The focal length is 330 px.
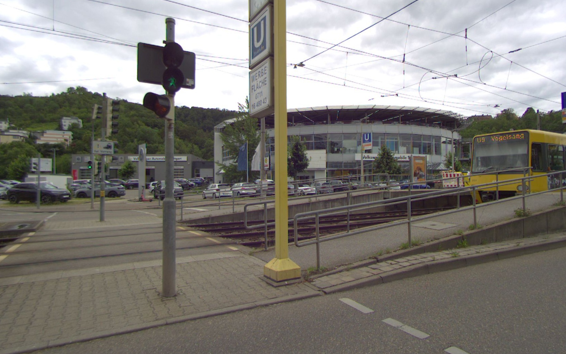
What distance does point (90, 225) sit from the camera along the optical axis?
11.0m

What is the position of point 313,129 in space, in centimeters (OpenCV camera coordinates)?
(494, -749, 5437)

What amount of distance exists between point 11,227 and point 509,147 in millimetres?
18500

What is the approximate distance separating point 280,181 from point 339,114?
59.0m

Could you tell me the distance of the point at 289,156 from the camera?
1276 inches

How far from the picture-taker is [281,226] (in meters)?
4.77

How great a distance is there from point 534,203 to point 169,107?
1017 cm

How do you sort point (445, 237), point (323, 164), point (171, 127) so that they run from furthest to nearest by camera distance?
point (323, 164)
point (445, 237)
point (171, 127)

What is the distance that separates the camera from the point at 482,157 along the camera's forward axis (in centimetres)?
1614

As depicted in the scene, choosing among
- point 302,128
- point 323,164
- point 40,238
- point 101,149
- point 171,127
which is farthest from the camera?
point 302,128

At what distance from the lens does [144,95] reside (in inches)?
154

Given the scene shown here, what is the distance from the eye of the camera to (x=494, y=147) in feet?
48.4

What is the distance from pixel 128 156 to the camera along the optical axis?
245 feet

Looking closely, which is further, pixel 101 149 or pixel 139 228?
pixel 101 149

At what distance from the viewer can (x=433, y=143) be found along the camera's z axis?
68882 millimetres

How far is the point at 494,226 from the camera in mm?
7462

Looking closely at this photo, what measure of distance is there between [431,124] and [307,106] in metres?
21.8

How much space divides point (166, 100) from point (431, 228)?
6.04 meters

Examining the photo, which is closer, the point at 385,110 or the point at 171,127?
the point at 171,127

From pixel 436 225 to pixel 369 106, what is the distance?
50.4 meters

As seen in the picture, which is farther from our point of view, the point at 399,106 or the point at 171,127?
the point at 399,106

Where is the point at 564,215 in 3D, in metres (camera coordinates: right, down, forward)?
(7.80, 1.02, 9.33)

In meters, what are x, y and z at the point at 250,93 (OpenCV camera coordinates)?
(-0.53, -1.30, 5.40)
